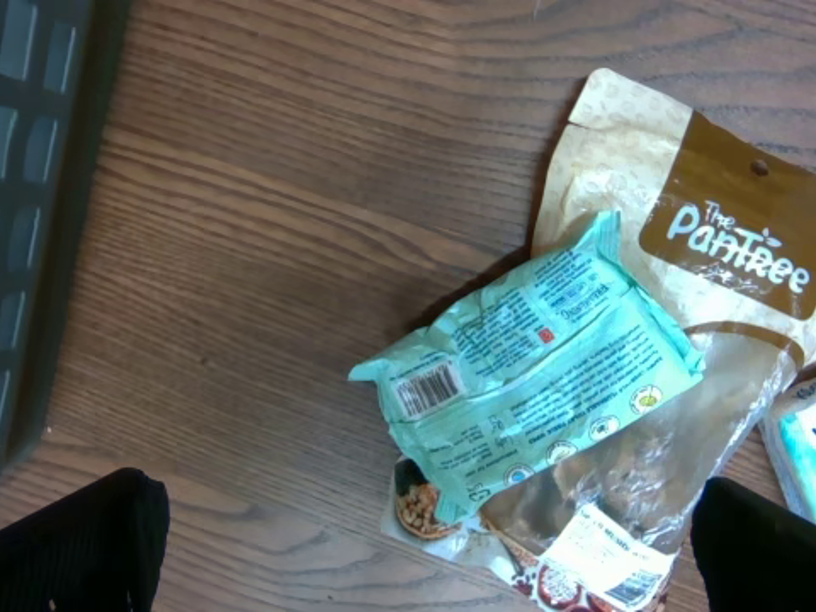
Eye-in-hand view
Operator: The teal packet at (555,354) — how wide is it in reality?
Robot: about 73 mm
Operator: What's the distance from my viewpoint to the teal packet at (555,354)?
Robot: about 214 mm
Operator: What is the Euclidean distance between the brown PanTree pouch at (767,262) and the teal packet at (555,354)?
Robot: about 86 mm
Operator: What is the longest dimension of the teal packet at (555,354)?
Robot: about 115 mm
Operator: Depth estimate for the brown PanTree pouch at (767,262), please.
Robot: about 205 mm
